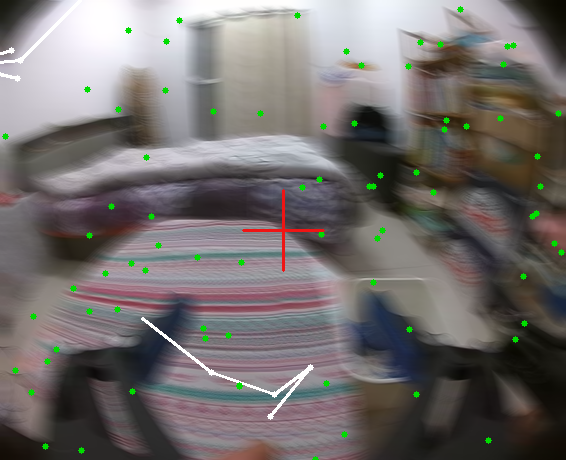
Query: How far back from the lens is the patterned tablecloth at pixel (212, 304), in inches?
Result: 14.0 inches.
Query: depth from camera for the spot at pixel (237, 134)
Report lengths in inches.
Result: 93.7 inches.
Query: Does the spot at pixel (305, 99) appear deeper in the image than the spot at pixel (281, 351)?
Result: Yes.
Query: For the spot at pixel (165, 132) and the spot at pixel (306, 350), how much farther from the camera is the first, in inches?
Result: 82.1 inches.
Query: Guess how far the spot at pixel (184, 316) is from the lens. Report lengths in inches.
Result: 3.8 inches.
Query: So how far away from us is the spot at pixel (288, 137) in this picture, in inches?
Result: 63.1 inches.
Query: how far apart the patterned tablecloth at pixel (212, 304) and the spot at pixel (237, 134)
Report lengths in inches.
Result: 96.0 inches.
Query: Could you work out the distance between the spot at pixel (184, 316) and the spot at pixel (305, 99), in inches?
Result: 102.9 inches.
